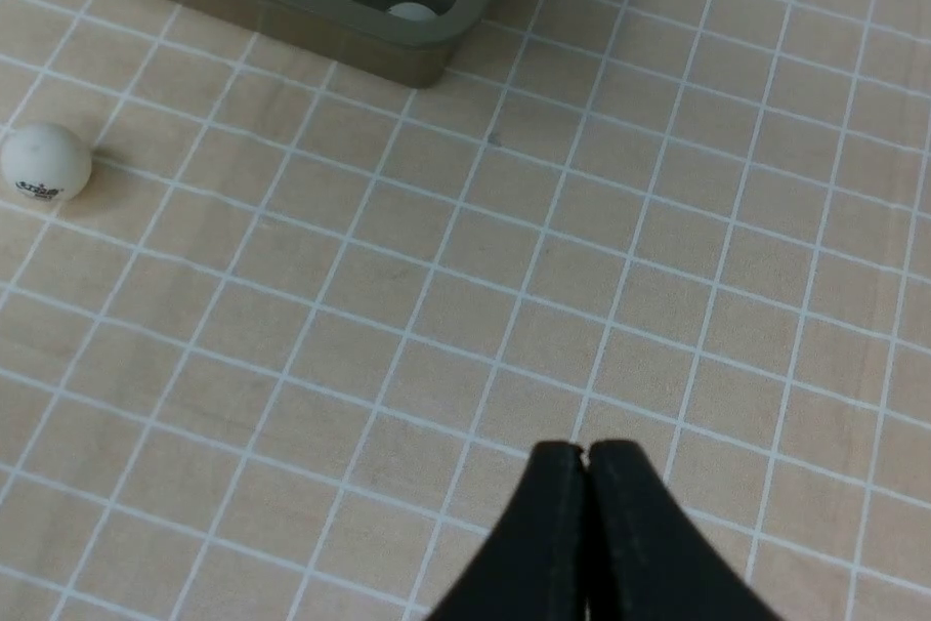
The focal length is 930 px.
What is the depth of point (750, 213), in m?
0.511
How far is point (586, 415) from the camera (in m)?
0.459
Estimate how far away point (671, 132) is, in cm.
52.7
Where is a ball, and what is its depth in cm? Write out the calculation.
Position in the image: (45, 158)
Edge pixels: (46, 123), (46, 201)
Span in the image = 201 - 123 = 78 px
Actual span: about 3.8 cm
Distance from the camera = focal length * actual span / span in the image = 930 * 3.8 / 78 = 45.3 cm
